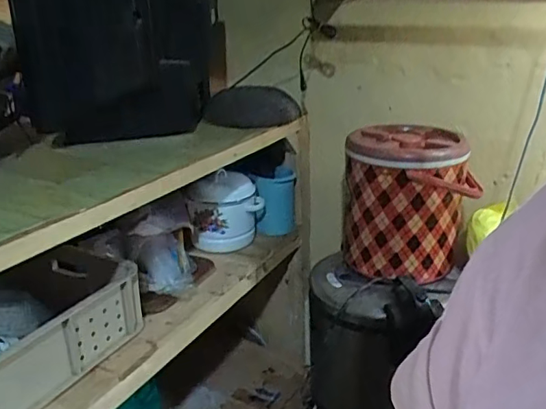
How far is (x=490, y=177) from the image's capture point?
1.344 metres

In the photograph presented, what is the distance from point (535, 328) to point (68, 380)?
2.787ft

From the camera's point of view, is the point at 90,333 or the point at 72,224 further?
the point at 90,333

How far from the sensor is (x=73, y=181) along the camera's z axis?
3.046 feet

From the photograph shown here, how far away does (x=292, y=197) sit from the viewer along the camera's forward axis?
1.582m

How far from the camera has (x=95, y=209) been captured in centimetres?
81.4

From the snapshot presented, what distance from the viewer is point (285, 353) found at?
1728 mm

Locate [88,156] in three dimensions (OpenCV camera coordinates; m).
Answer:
(-0.370, -0.095, 1.049)

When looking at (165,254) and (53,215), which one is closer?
(53,215)

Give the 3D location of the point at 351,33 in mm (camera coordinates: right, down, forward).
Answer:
(229, -498, 1526)

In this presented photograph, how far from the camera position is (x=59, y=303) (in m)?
1.123

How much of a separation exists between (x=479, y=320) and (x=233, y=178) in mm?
1157

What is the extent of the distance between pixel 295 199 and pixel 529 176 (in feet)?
2.127

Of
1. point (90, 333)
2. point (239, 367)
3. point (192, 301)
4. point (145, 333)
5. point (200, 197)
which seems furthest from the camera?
point (239, 367)

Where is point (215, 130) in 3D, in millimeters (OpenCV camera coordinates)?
(-132, -170, 1209)

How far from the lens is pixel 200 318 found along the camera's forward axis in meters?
1.139

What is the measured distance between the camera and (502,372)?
235mm

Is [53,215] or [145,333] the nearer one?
[53,215]

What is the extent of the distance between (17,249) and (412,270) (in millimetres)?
827

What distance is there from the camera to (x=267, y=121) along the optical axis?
1.374 meters

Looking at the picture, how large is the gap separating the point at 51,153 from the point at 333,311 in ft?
2.278

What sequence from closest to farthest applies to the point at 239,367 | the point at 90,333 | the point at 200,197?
the point at 90,333 < the point at 200,197 < the point at 239,367

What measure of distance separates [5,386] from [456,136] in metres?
1.014
